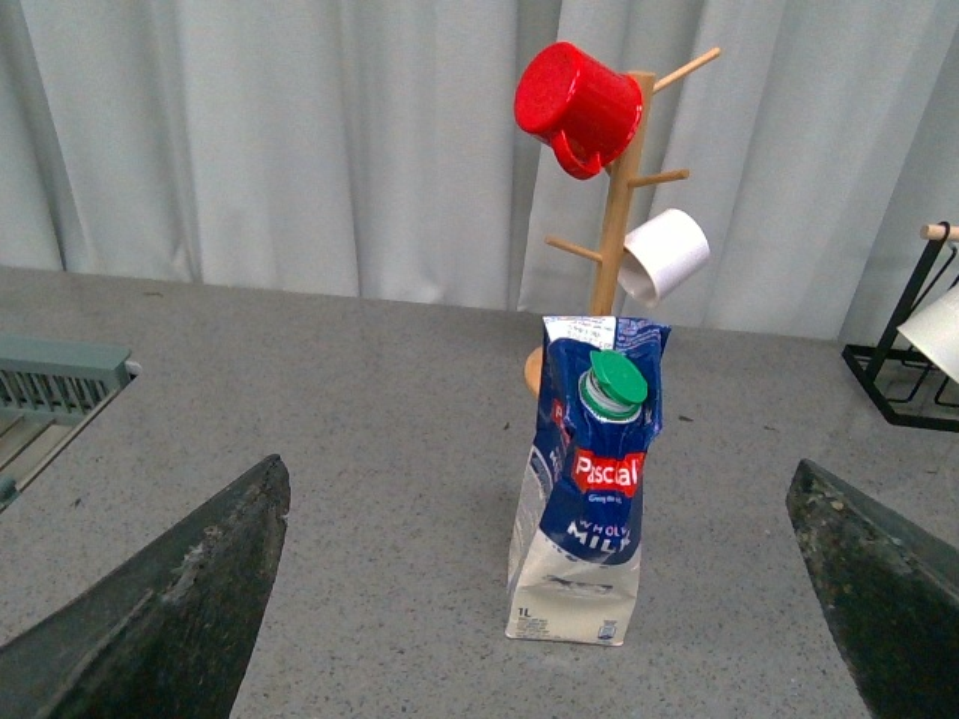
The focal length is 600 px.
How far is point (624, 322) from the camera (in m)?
0.309
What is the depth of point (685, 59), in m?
0.577
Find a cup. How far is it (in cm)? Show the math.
Location: (577, 105)
Endpoints: (533, 60), (624, 148)
Size in pixels = sqrt((624 - 533)**2 + (148 - 60)**2) = 127 px
Actual size ~ 9.2 cm
Depth = focal length * actual size / size in pixels = 600 * 9.2 / 127 = 43.5 cm
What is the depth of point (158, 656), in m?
0.066
